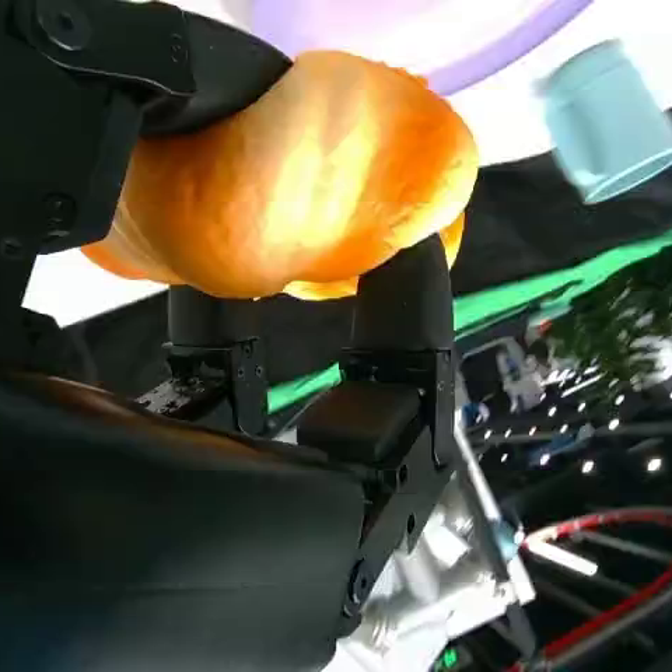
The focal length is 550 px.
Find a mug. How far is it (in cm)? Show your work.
Pixel: (613, 133)
Edges: (564, 63), (643, 182)
Size in the image = sqrt((643 - 564)^2 + (182 - 63)^2) = 143 px
Real size ≈ 10.9 cm
Distance = focal length * real size / size in the image = 550 * 10.9 / 143 = 41.9 cm
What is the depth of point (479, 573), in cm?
156.8
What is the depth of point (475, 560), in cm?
154.7
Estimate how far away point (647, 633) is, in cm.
358.1
